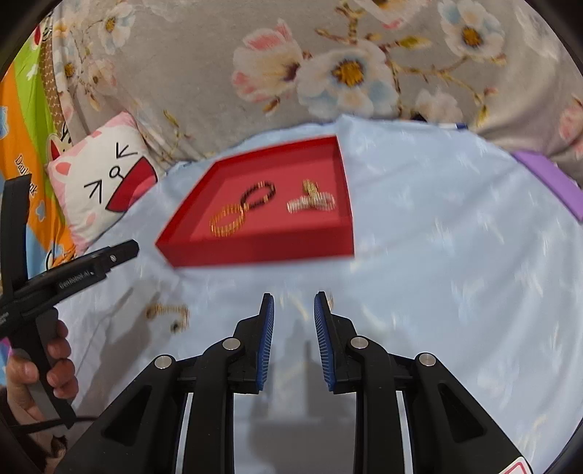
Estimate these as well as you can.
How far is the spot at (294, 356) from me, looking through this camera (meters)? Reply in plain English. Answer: Along the camera's viewing axis, the spot at (294, 356) is 0.169 m out.
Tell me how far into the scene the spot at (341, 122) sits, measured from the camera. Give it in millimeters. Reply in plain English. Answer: The distance between the lens and the spot at (341, 122) is 441 mm.
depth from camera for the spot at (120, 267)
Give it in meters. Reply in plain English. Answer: The camera is separated from the spot at (120, 267) by 0.326 m.
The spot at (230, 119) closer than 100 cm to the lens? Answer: Yes
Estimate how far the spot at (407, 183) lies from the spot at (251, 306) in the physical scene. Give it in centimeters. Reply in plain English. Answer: Straight-line distance, the spot at (251, 306) to the spot at (407, 183): 27.2 cm.
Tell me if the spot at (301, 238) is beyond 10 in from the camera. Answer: No
